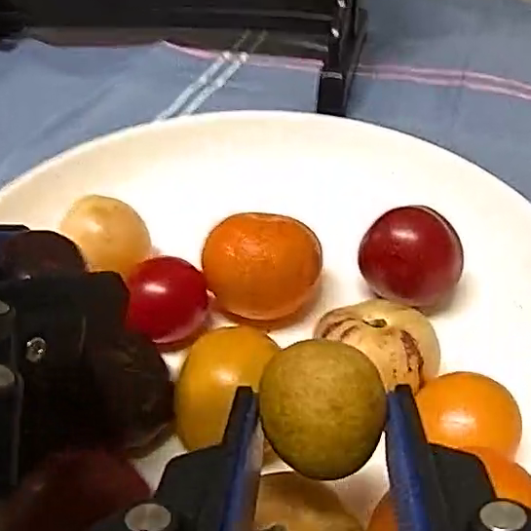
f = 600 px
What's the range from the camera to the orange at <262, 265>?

203 millimeters

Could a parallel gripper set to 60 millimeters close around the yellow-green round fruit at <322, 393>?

yes

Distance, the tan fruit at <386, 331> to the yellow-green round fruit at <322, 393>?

73 millimeters

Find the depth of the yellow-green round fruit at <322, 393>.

110 millimeters

